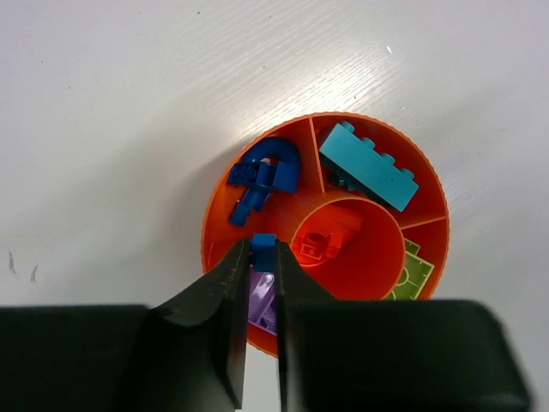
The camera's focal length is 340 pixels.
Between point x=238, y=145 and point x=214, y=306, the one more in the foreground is point x=214, y=306.
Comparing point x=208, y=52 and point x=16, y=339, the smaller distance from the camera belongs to point x=16, y=339.
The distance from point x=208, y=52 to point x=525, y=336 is 40.4cm.
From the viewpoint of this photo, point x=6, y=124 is 23.9cm away.
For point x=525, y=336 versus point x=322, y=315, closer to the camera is point x=322, y=315.
